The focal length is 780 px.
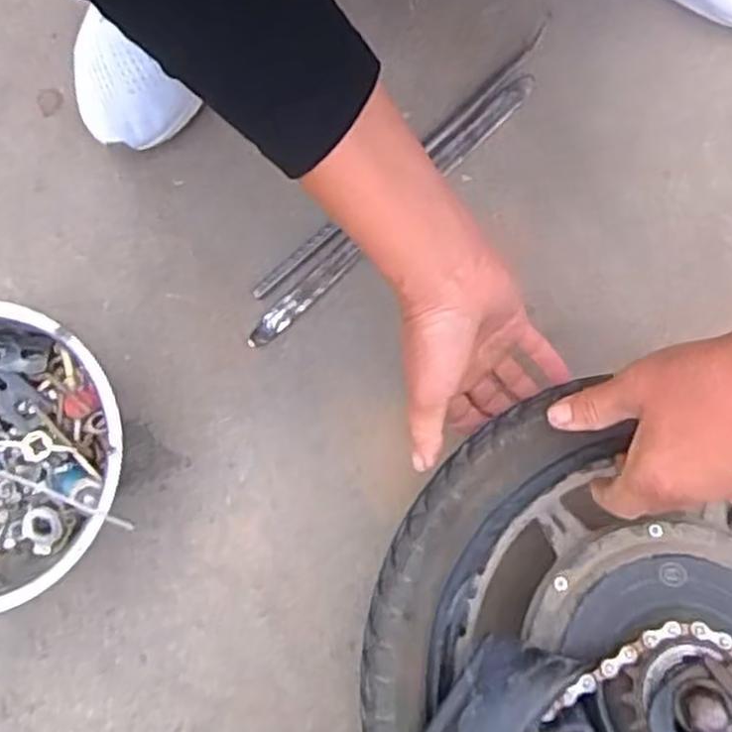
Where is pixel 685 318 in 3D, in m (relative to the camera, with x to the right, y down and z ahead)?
(0.238, -0.038, 0.566)

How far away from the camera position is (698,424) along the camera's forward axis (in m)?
0.358

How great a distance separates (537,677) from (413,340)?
18.1cm

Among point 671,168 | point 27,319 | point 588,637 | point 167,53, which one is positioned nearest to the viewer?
point 167,53

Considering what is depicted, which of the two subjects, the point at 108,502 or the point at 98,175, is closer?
the point at 108,502

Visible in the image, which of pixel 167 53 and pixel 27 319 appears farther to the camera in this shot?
pixel 27 319

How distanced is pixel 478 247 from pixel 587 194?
192mm

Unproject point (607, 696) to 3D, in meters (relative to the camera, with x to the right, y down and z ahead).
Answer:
(0.125, 0.163, 0.425)

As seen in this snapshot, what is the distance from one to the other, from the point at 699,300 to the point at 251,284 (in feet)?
1.093

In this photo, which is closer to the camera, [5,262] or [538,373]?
[538,373]

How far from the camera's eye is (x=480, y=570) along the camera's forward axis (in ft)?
1.595

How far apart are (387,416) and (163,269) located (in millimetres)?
198

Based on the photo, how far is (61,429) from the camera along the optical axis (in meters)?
0.542

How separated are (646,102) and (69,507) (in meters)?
0.503

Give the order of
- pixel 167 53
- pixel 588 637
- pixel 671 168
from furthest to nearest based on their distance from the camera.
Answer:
pixel 671 168
pixel 588 637
pixel 167 53

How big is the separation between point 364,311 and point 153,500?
0.196 metres

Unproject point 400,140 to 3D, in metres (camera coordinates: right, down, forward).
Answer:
(0.019, -0.119, 0.391)

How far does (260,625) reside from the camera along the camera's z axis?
1.879ft

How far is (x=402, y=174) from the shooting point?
0.394 meters

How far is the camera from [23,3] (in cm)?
58.0

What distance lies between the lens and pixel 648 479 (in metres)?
0.389

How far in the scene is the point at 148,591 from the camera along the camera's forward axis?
57.5 cm

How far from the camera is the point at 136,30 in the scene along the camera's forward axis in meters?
0.356
